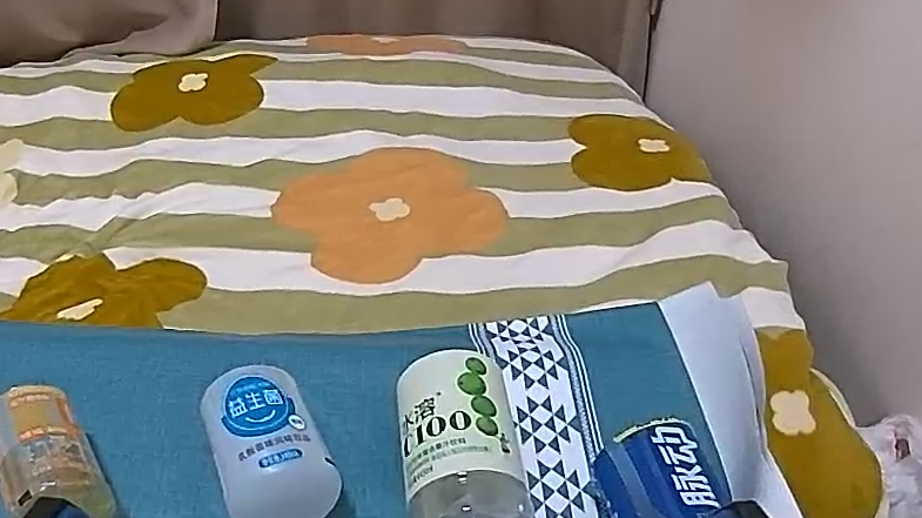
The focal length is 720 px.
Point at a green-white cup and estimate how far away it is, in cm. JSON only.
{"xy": [462, 443], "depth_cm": 34.8}
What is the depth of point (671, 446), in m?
0.346
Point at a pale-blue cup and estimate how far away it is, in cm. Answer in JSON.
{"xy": [268, 449], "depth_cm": 34.6}
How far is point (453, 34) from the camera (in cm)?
147.0
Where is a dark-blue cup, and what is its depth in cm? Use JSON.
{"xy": [667, 502], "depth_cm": 32.4}
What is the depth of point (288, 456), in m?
0.345
